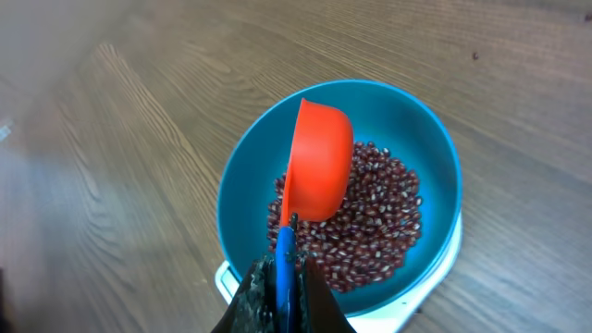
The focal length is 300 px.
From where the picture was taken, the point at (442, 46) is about 33.6 centimeters away.
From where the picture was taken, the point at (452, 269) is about 23.7 centimeters away.
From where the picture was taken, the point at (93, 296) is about 37.5 centimeters away.
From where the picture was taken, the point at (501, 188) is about 24.9 centimeters away.
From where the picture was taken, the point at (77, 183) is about 50.3 centimeters away.
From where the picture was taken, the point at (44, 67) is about 71.1 centimeters away.
